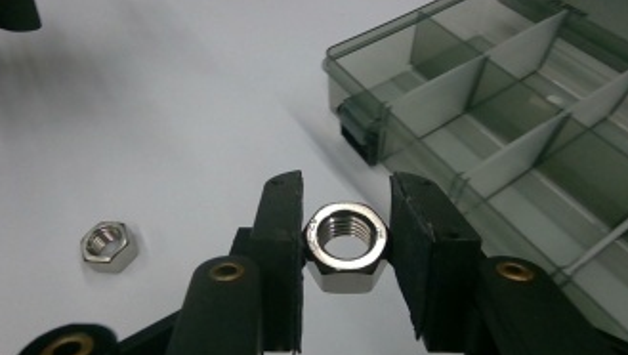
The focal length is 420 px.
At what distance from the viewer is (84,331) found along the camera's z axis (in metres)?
0.059

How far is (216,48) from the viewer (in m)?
0.286

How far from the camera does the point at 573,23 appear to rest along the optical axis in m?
0.226

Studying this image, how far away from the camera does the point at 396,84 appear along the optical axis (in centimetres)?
25.3

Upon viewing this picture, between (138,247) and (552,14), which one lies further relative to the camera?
(552,14)

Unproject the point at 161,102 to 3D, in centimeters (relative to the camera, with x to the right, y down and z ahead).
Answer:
(-9.5, -4.7, 25.7)

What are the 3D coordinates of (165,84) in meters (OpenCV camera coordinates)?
(-0.096, -0.060, 0.267)

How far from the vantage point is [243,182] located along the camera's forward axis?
219 millimetres

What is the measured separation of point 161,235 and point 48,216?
6.3 cm

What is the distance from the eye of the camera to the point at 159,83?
0.268m

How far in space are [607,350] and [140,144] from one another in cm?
23.5

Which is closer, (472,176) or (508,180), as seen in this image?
(472,176)

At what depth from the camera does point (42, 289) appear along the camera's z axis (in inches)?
7.40

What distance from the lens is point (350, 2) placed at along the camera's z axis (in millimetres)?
311

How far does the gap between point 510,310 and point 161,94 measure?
0.814ft

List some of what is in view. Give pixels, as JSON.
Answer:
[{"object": "steel hex nut", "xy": [346, 243]}]

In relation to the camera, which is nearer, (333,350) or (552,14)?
(333,350)

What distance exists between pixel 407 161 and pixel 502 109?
0.210 feet
